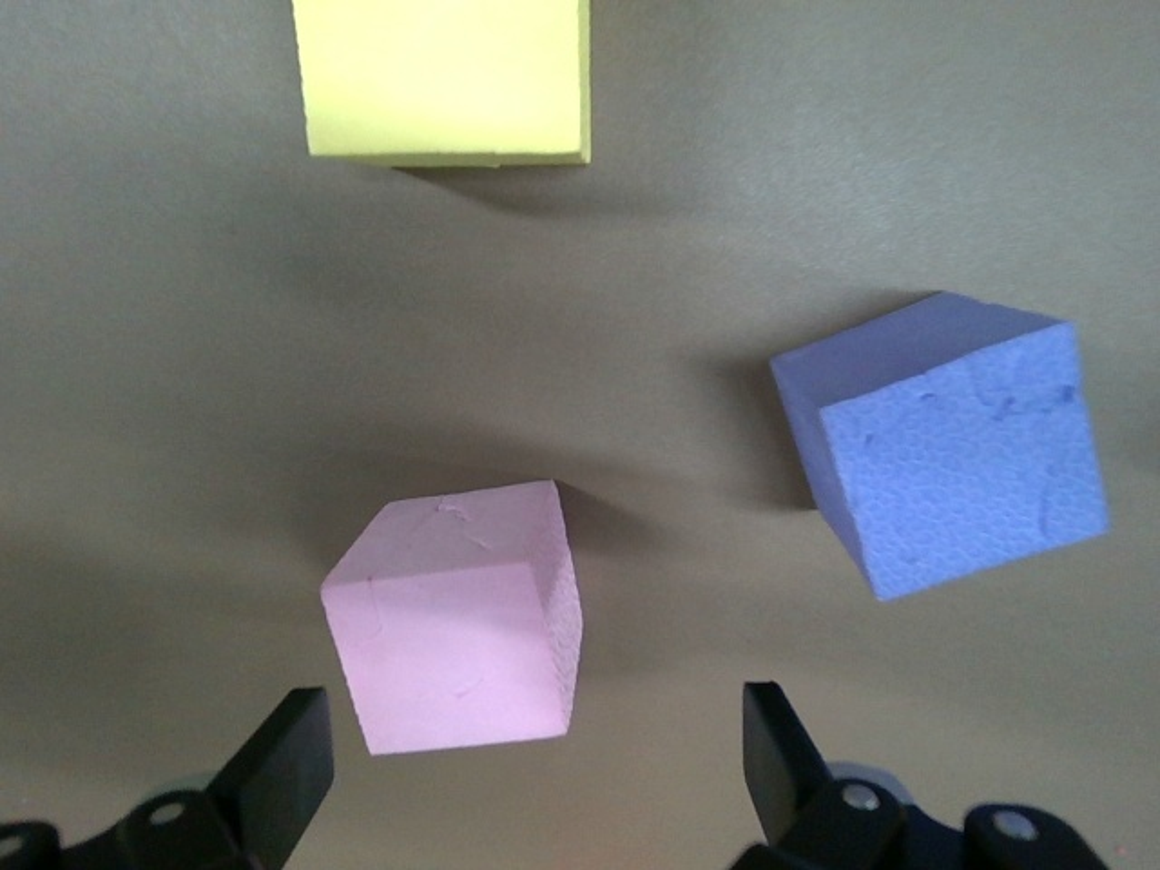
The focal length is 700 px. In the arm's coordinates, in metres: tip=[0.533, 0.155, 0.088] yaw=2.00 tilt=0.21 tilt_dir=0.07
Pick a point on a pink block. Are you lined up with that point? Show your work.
Pink block: at (454, 602)
Spot straight below the gripper: (555, 603)
Gap right in the image ≈ -0.028 m
Gap up in the image ≈ 0.004 m
Image right, in the arm's axes = (cos(yaw), sin(yaw)) = (cos(2.00), sin(2.00)) = (-0.416, 0.909)
Image up, in the arm's axes = (-sin(yaw), cos(yaw)) = (-0.909, -0.416)
Move = gap right × image right + gap up × image up = -0.028 × (-0.416, 0.909) + 0.004 × (-0.909, -0.416) = (0.008, -0.027) m
Target = tip + move = (0.533, 0.155) + (0.008, -0.027) = (0.541, 0.128) m
Distance to move = √(0.008² + (-0.027)²) = 0.028 m
Lined up (within 0.02 m)? 0.028 ≥ 0.02, so no
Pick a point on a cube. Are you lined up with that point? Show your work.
Cube: at (939, 426)
Spot straight below the gripper: (555, 603)
Gap right in the image ≈ 0.097 m
Gap up in the image ≈ 0.057 m
Image right, in the arm's axes = (cos(yaw), sin(yaw)) = (cos(2.00), sin(2.00)) = (-0.416, 0.909)
Image up, in the arm's axes = (-sin(yaw), cos(yaw)) = (-0.909, -0.416)
Move = gap right × image right + gap up × image up = 0.097 × (-0.416, 0.909) + 0.057 × (-0.909, -0.416) = (-0.092, 0.064) m
Target = tip + move = (0.533, 0.155) + (-0.092, 0.064) = (0.441, 0.219) m
Distance to move = √((-0.092)² + 0.064²) = 0.112 m
Lined up (within 0.02 m)? 0.112 ≥ 0.02, so no
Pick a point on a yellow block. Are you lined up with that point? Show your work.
Yellow block: at (412, 82)
Spot straight below the gripper: (555, 603)
Gap right in the image ≈ -0.028 m
Gap up in the image ≈ 0.135 m
Image right, in the arm's axes = (cos(yaw), sin(yaw)) = (cos(2.00), sin(2.00)) = (-0.416, 0.909)
Image up, in the arm's axes = (-sin(yaw), cos(yaw)) = (-0.909, -0.416)
Move = gap right × image right + gap up × image up = -0.028 × (-0.416, 0.909) + 0.135 × (-0.909, -0.416) = (-0.111, -0.082) m
Target = tip + move = (0.533, 0.155) + (-0.111, -0.082) = (0.422, 0.073) m
Distance to move = √((-0.111)² + (-0.082)²) = 0.138 m
Lined up (within 0.02 m)? 0.138 ≥ 0.02, so no
